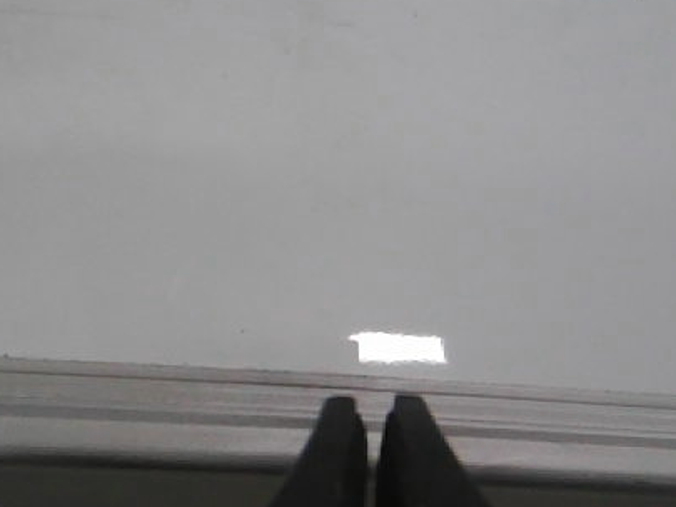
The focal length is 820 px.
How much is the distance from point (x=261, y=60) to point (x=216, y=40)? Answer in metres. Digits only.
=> 0.011
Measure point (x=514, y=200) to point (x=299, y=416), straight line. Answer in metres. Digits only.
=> 0.067
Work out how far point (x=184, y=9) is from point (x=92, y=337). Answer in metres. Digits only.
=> 0.074
